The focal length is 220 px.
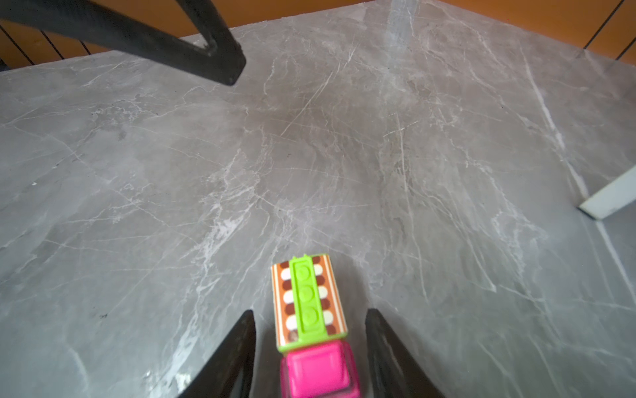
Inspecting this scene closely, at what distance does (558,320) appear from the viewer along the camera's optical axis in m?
0.106

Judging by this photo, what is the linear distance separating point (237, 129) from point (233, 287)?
0.129m

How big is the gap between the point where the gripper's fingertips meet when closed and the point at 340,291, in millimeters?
27

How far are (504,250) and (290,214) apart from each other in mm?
126

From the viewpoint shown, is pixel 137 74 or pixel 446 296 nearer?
pixel 446 296

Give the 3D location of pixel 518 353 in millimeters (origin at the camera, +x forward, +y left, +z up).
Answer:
(99, -93, -67)

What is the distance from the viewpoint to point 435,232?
13.5 cm

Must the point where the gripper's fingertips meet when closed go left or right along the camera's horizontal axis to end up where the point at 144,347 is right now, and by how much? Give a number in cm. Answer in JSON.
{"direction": "left", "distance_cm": 7.5}

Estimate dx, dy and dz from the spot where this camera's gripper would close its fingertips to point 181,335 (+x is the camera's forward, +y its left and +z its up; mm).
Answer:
(11, 60, -13)

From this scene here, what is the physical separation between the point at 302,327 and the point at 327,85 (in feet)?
0.735

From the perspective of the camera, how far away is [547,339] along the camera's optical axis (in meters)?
0.102

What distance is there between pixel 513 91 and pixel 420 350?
0.260 metres

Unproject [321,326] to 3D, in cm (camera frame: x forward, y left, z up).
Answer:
(7.6, -0.4, -4.3)

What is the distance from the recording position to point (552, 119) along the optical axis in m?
0.199

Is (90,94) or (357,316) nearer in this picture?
(357,316)

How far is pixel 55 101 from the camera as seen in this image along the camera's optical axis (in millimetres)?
231

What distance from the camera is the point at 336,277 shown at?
12.0cm

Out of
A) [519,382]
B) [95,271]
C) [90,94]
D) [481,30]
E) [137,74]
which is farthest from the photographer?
[481,30]

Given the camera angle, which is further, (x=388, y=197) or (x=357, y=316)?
(x=388, y=197)

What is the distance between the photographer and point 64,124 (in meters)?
0.206

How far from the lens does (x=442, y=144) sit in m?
0.182

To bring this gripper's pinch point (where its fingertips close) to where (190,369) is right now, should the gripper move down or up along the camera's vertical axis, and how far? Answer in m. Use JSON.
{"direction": "down", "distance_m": 0.022}

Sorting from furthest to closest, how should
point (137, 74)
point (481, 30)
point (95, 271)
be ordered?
point (481, 30) > point (137, 74) > point (95, 271)

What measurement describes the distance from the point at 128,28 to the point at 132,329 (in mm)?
120

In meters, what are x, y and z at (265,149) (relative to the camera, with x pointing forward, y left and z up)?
(0.181, 0.036, 0.032)

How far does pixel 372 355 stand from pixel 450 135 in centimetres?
17.4

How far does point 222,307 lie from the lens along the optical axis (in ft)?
0.368
